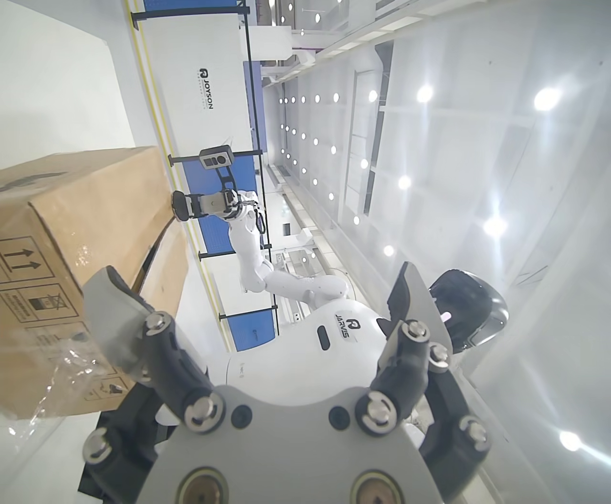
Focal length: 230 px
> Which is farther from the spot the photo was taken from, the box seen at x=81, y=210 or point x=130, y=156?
Point x=130, y=156 is more distant.
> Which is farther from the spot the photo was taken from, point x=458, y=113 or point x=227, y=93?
Point x=458, y=113 is more distant.
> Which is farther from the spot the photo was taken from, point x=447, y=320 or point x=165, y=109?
Point x=165, y=109 is more distant.
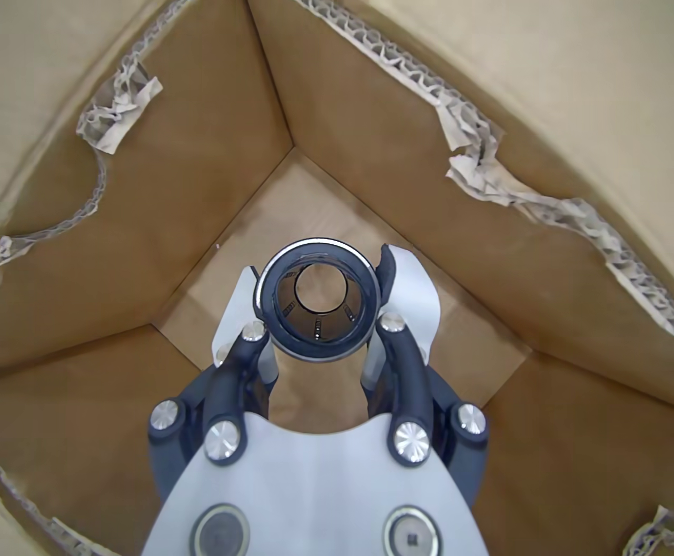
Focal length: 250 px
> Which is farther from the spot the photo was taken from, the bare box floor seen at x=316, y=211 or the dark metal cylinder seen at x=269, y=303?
The bare box floor is more distant.
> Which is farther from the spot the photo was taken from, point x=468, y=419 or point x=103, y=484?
Point x=103, y=484 is more distant.
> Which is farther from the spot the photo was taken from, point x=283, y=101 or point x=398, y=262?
Point x=283, y=101 is more distant.
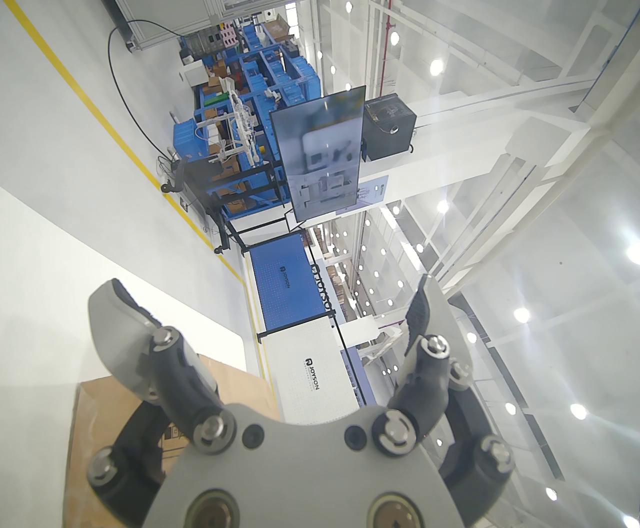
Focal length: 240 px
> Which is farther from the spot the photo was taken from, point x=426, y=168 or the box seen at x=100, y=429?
Point x=426, y=168 is more distant.
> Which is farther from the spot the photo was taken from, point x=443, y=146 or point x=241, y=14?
Point x=443, y=146 is more distant.
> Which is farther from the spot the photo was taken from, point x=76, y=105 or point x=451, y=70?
Point x=451, y=70 is more distant.
